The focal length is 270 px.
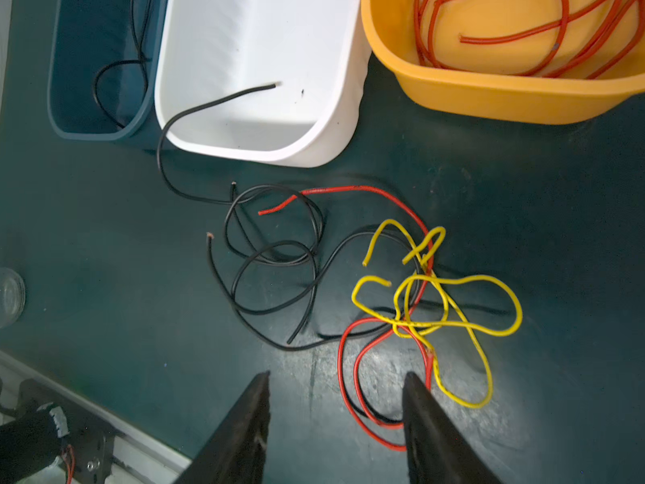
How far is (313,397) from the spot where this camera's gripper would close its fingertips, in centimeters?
15.3

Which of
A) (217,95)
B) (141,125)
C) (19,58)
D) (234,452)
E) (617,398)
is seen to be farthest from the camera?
(19,58)

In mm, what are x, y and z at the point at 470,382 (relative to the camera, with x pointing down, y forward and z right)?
(88, 181, 100)

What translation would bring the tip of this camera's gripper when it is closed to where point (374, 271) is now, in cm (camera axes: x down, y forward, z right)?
(-2.7, 11.3, 3.7)

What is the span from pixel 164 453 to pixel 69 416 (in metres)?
0.158

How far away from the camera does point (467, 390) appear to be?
181 millimetres

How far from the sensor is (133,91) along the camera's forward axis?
1.090ft

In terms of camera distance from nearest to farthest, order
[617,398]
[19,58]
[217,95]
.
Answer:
[617,398] < [217,95] < [19,58]

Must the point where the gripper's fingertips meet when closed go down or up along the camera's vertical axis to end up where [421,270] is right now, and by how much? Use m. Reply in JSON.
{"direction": "up", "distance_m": 0.029}

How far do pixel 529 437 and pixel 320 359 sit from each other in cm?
14.5

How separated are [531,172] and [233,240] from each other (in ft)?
0.807

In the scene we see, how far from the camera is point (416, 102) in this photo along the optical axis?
0.615 feet

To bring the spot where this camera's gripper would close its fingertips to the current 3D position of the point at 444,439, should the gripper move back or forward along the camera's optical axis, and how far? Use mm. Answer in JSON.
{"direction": "back", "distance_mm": 30}

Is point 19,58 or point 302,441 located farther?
point 19,58

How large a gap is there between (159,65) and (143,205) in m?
0.160

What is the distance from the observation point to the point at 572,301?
0.158 m

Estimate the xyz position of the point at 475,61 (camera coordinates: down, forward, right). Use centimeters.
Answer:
(-11.7, 17.9, 10.5)

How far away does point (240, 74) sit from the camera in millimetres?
264

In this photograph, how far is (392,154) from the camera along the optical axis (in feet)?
0.673

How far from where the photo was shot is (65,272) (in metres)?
0.389

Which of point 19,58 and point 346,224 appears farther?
point 19,58

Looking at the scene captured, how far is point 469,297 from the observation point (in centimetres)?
18.2

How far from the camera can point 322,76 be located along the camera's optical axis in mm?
228

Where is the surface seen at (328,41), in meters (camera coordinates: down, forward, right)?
(-0.160, 0.226, 0.006)

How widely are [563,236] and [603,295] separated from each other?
3.8cm

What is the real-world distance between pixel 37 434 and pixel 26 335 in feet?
0.532

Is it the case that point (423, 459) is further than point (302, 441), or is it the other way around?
point (302, 441)
